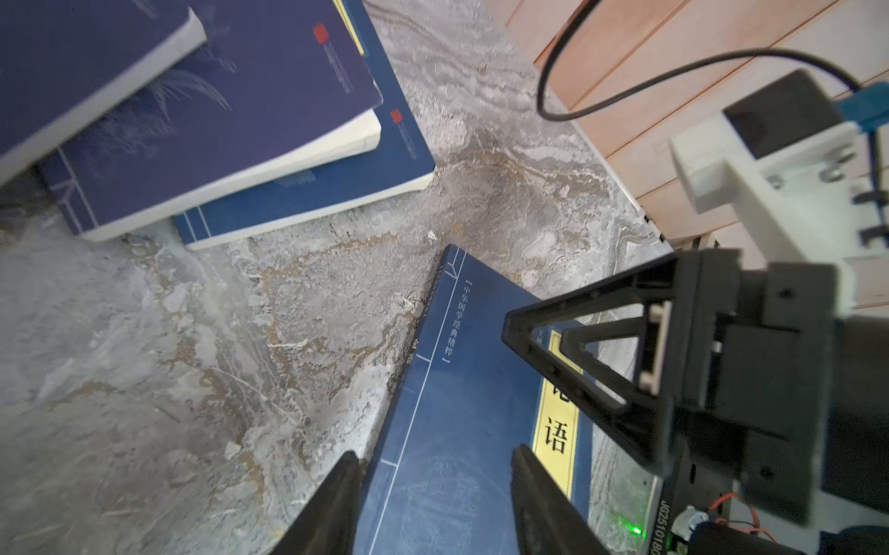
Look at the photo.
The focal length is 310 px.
the navy book at [473, 403] depth along approach from the fingertips (inches) = 2.5
the navy book at [473, 403] horizontal side vs hand = right
